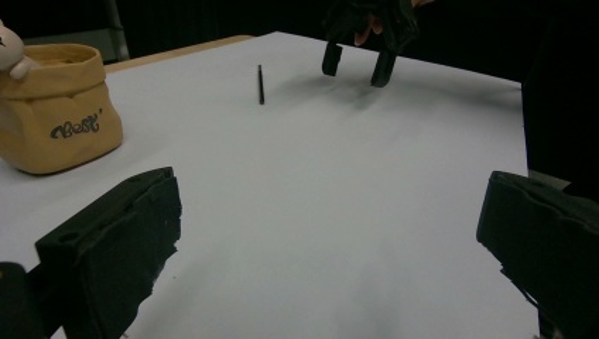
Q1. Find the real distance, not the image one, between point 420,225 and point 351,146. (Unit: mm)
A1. Approx. 111 mm.

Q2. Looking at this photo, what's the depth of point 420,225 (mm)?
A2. Approx. 219 mm.

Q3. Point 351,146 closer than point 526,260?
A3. No.

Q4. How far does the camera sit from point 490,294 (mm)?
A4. Approx. 176 mm.

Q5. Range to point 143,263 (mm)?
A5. Approx. 72 mm.

